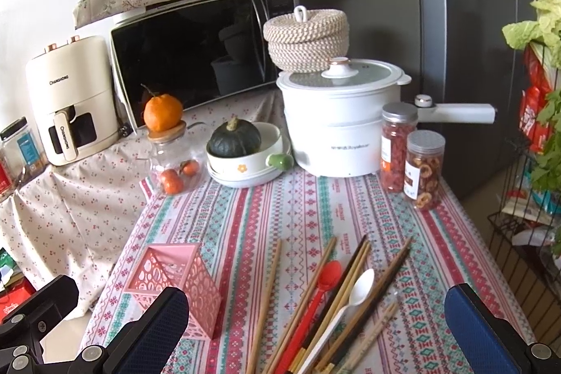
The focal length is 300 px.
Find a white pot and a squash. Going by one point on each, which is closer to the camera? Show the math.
White pot: at (342, 117), depth ≈ 48.1 cm
Squash: at (240, 149), depth ≈ 54.1 cm
Depths: 48.1 < 54.1
Closer to the camera: white pot
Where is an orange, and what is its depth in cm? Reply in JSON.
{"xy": [163, 113], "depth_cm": 51.3}
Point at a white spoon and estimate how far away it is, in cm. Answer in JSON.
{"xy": [360, 289], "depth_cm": 36.5}
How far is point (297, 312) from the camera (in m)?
0.35
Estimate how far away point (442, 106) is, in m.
0.55
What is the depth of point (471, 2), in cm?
55.1
